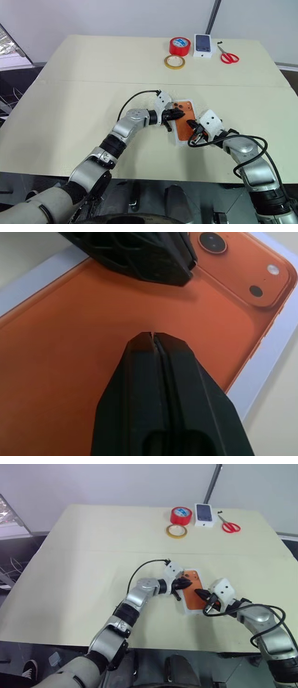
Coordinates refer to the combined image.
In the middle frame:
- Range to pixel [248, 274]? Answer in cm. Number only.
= 14.0
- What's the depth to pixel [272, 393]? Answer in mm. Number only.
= 121
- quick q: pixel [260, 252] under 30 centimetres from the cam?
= yes
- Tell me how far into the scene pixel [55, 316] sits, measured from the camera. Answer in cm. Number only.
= 9.7
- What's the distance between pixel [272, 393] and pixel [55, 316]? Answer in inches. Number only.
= 3.5
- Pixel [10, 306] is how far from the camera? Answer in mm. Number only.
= 101
